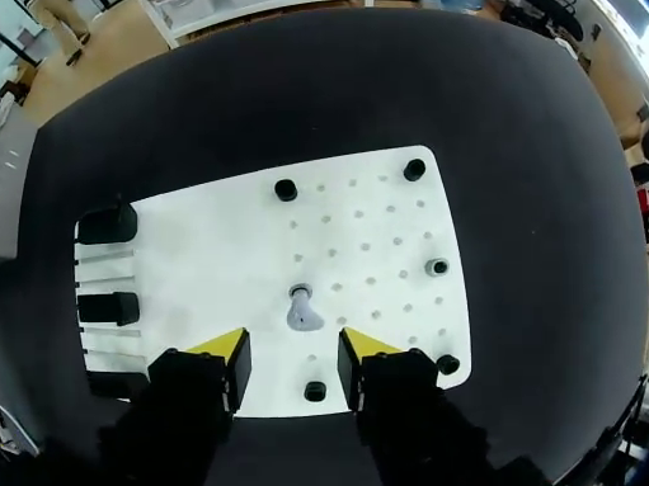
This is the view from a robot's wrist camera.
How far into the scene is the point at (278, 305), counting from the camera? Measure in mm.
152 mm.
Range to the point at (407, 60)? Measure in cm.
18.2 cm.
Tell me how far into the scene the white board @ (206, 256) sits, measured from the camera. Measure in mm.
157 mm.
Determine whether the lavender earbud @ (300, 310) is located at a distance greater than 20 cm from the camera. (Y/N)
N.
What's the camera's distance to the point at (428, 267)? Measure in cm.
14.6 cm.
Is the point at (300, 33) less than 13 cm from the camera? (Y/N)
N.
